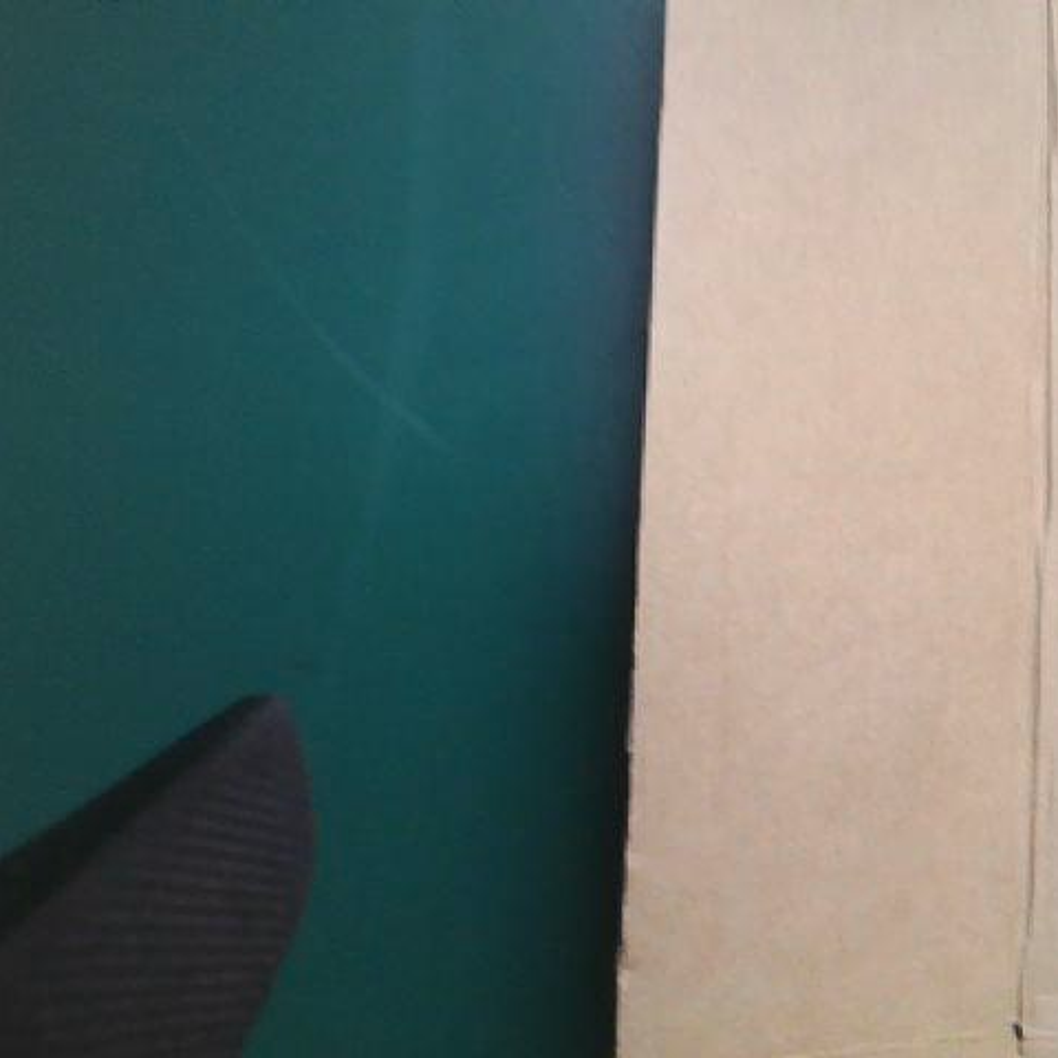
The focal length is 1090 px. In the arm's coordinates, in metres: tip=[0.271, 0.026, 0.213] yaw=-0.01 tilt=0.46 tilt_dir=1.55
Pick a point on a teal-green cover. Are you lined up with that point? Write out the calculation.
Teal-green cover: pixel (327, 247)
Going straight down, the gripper lands at: (697, 662)
Gap right in the image ≈ -0.092 m
Gap up in the image ≈ 0.107 m
Image right, in the arm's axes = (cos(yaw), sin(yaw)) = (cos(-0.01), sin(-0.01)) = (1.000, -0.010)
Image up, in the arm's axes = (-sin(yaw), cos(yaw)) = (0.010, 1.000)
Move = gap right * image right + gap up * image up = -0.092 * (1.000, -0.010) + 0.107 * (0.010, 1.000) = (-0.091, 0.108) m
Target = tip + move = (0.271, 0.026) + (-0.091, 0.108) = (0.180, 0.134) m
Length of the move = sqrt((-0.091)^2 + 0.108^2) = 0.141 m
Lined up (within 0.02 m)? 0.141 >= 0.02, so no
